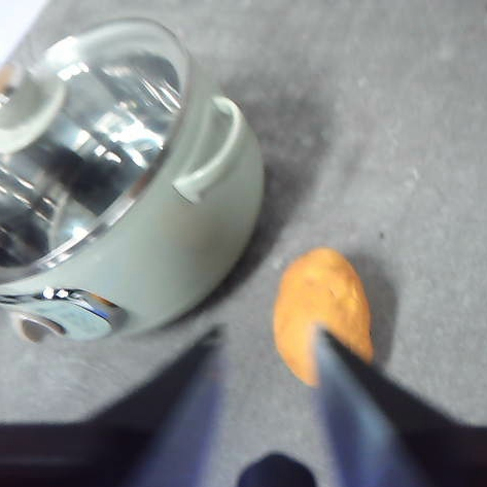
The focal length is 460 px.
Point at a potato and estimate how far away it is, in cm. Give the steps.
Position in the image: (323, 307)
Edge pixels: (274, 334), (364, 294)
Size in the image = √((364 - 274)² + (334 - 294)²) = 98 px
Actual size ≈ 6.5 cm
Distance = focal length × actual size / size in the image = 460 × 6.5 / 98 = 30.5 cm
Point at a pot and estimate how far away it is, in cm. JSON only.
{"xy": [180, 248], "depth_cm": 32.5}
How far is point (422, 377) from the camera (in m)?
0.297
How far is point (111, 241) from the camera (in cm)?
29.3
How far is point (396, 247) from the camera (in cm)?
34.4
